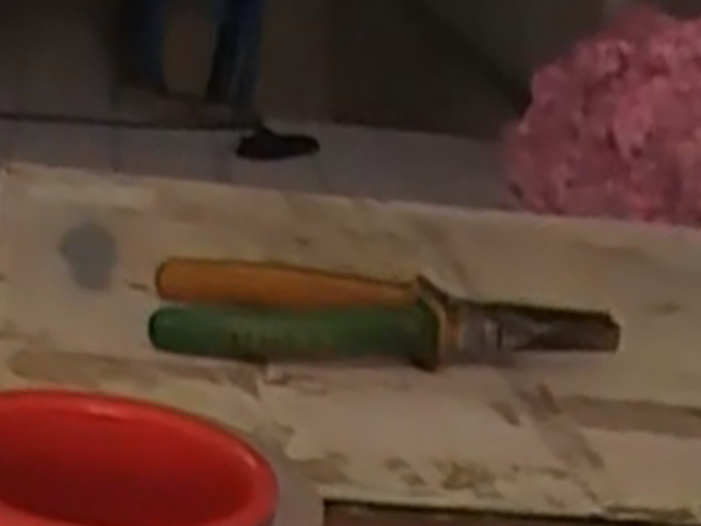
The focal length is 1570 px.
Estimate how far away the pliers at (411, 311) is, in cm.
60.3
